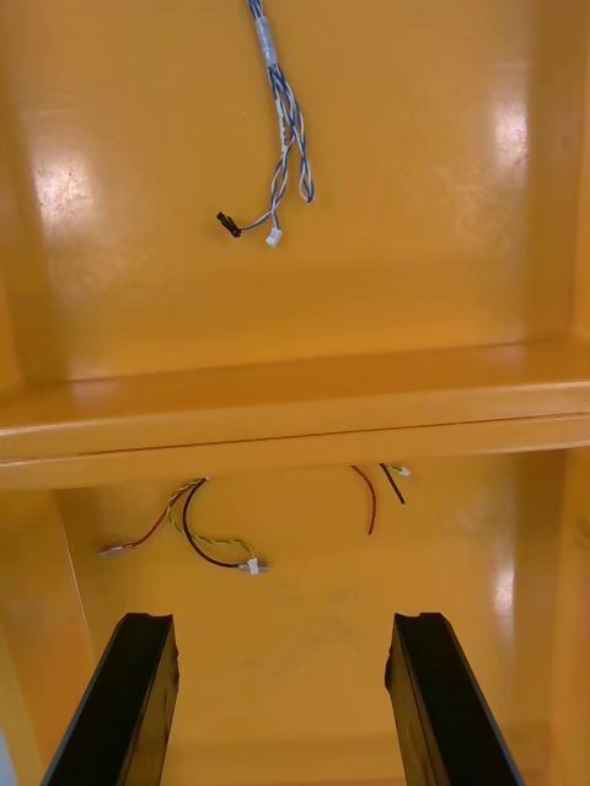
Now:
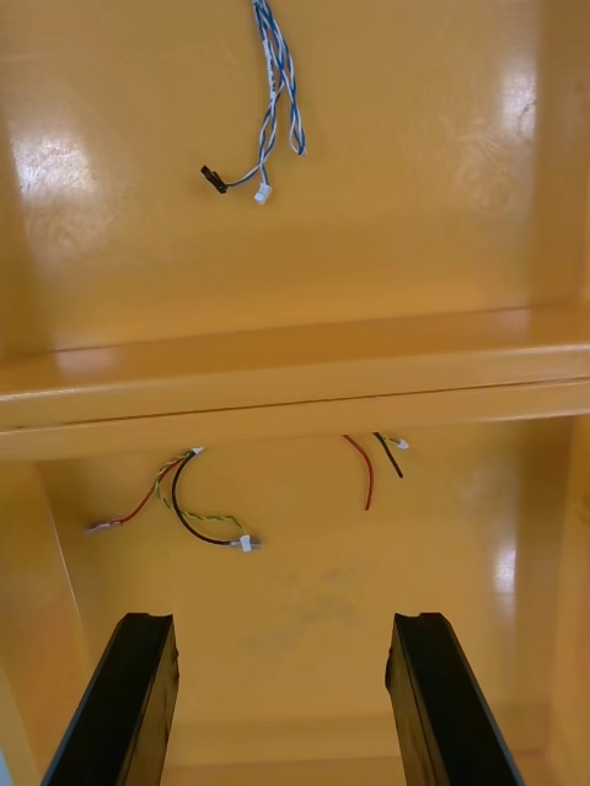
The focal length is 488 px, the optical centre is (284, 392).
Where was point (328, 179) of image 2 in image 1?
[335, 224]
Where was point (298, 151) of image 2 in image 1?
[307, 199]
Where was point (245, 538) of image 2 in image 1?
[253, 561]
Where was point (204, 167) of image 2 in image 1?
[220, 213]
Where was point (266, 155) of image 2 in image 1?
[277, 202]
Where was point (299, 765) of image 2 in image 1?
out of view
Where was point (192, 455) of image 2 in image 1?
[203, 481]
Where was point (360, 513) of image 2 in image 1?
[364, 538]
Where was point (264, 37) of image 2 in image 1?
[277, 97]
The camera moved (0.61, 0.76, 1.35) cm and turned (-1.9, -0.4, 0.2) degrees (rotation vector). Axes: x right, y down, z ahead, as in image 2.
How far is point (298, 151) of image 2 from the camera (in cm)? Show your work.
Match in image 1: (307, 199)
Lens distortion: small
Corrected for the turn = (307, 199) rotated by (1.9, 0.4, -0.2) degrees = (310, 180)
Parallax in y = 180 − 151 = 29 px
Pixels from centre = 180 − 392 = -212 px
Depth = (focal length × move down − pixels from centre × move ahead) ÷ parallax = (488 × 0.76 − (-212) × 1.35) ÷ 29 = (370.88 − (-286.2)) ÷ 29 = 657.08 ÷ 29 = 22.7 cm
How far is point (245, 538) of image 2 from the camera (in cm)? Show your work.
Match in image 1: (253, 561)
Lens distortion: small
Corrected for the turn = (253, 561) rotated by (1.9, 0.4, -0.2) degrees = (257, 543)
Parallax in x = 257 − 245 = 12 px
Pixels from centre = 257 − 284 = -27 px
Depth = (focal length × move right − pixels from centre × move ahead) ÷ parallax = (488 × 0.61 − (-27) × 1.35) ÷ 12 = (297.68 − (-36.45)) ÷ 12 = 334.13 ÷ 12 = 27.8 cm
